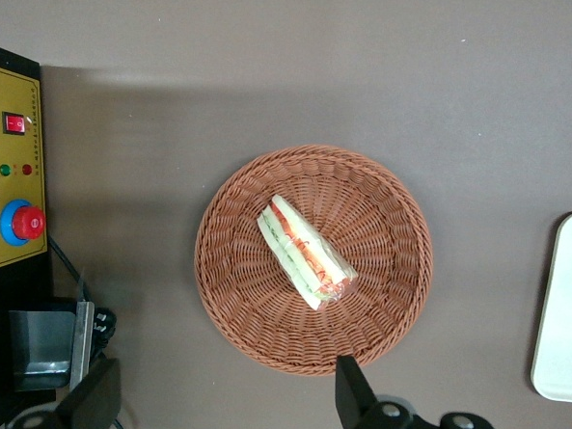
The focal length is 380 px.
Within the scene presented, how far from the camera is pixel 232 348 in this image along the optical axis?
537 mm

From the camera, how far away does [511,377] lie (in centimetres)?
52.7

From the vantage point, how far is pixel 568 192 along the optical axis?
49.3 centimetres

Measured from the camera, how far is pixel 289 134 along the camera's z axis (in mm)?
497

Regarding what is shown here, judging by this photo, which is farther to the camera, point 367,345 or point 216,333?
point 216,333

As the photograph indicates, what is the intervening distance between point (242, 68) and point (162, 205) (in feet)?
0.70

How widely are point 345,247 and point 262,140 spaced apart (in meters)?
0.18

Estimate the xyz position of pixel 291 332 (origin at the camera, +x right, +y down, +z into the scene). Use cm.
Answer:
(0.8, 16.4, 52.1)

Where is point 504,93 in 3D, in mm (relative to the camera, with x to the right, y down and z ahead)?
(282, -157, 481)

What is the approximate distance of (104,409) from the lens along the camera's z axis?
0.417 ft

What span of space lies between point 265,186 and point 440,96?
0.26 meters

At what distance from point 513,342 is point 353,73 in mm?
430

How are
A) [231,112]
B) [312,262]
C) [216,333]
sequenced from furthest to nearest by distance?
1. [216,333]
2. [231,112]
3. [312,262]

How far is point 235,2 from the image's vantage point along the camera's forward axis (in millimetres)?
480

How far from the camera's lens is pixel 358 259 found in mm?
500

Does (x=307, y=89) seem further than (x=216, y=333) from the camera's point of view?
No

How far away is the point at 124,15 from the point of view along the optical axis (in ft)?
1.60
